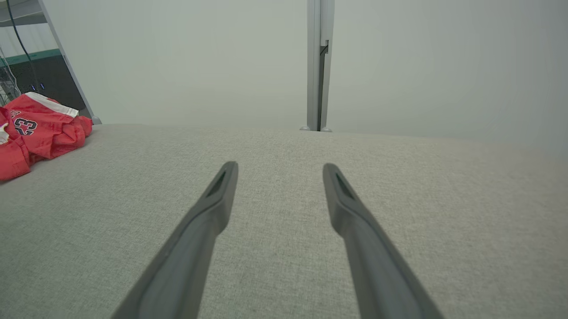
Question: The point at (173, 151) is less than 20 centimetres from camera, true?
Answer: no

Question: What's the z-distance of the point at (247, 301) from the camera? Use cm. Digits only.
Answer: 16.3

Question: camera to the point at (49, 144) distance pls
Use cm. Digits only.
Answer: 36.8

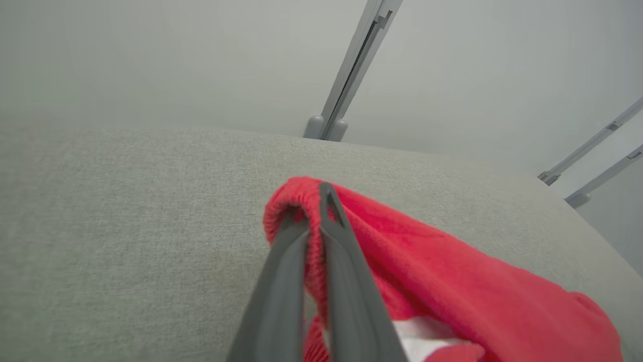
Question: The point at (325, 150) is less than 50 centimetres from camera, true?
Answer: yes

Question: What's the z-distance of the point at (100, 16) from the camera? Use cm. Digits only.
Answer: 38.4

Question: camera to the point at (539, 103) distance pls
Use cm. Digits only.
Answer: 74.7

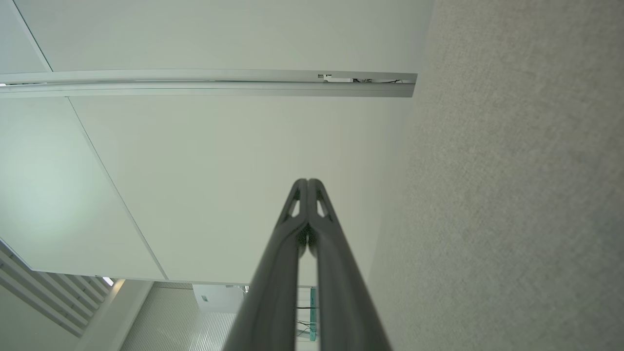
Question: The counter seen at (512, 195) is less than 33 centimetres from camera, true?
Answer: yes

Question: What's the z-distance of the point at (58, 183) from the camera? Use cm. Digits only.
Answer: 88.0

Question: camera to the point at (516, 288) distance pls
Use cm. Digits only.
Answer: 15.2

